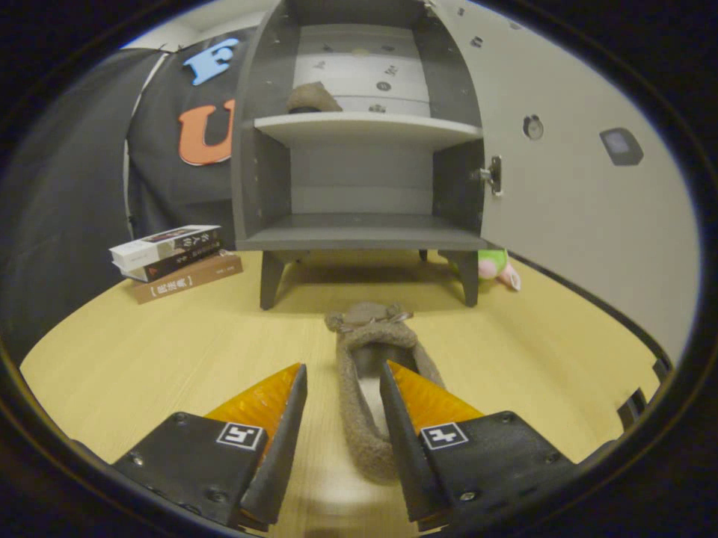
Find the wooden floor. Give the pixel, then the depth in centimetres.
(154,359), 21.8 cm
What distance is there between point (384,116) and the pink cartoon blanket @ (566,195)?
I don't see the pink cartoon blanket anywhere in the frame.
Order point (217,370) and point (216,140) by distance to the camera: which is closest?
Point (217,370).
